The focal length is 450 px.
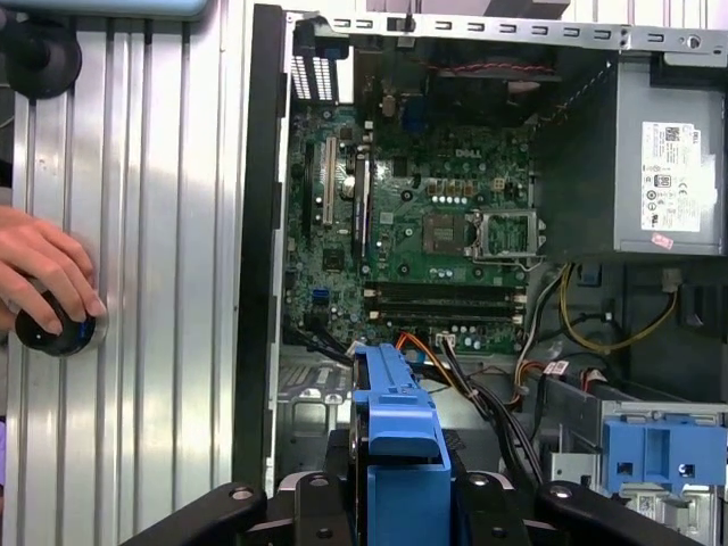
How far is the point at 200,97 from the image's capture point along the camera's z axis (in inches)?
18.69

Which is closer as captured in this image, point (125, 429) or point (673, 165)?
point (673, 165)

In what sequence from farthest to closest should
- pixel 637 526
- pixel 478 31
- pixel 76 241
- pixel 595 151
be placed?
pixel 76 241
pixel 595 151
pixel 478 31
pixel 637 526

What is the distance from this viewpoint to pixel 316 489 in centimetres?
10.8

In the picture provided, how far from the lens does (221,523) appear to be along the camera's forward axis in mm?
96

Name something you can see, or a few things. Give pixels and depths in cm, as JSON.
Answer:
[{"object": "blue bracket", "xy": [399, 432], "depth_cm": 11.8}, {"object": "black knob", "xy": [66, 340], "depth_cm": 42.3}]

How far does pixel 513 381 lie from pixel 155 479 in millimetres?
380

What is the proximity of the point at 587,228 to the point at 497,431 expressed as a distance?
184 millimetres

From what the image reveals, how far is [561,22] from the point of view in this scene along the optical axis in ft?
0.996

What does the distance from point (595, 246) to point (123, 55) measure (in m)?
0.498

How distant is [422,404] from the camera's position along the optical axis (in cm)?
13.4

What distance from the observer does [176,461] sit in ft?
1.522

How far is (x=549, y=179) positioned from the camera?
42.8cm

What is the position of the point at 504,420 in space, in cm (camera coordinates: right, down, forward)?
(12.1, 12.1, 38.1)

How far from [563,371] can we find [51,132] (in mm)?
554

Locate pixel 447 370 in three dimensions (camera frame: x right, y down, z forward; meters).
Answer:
(0.078, 0.083, 0.409)

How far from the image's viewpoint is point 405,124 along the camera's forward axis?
0.453 meters

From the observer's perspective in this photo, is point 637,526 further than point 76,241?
No
